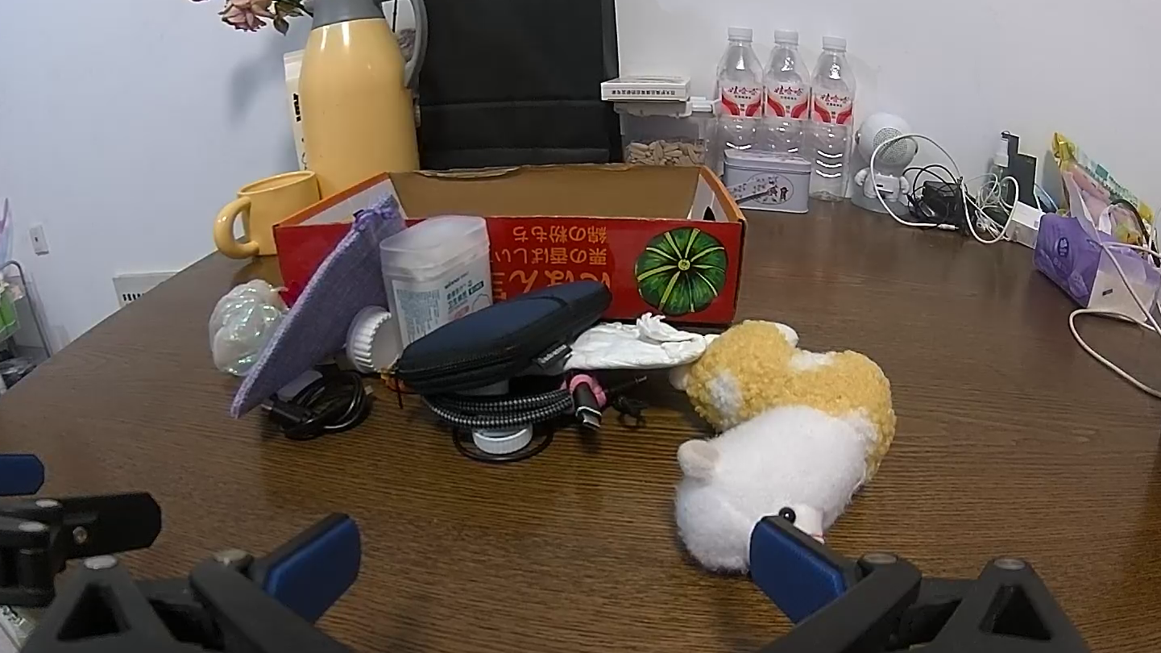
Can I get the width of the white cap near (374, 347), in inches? Somewhere near 1.3 inches.
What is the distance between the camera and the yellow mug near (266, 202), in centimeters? I'd estimate 58.4 centimeters.
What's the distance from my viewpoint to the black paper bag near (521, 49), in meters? Roughly 0.670 meters.
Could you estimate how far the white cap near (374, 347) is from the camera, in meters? Close to 0.341 meters.
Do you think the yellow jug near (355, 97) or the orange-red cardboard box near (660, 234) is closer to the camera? The orange-red cardboard box is in front.
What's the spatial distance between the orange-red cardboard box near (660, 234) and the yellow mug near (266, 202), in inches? approx 17.9 inches
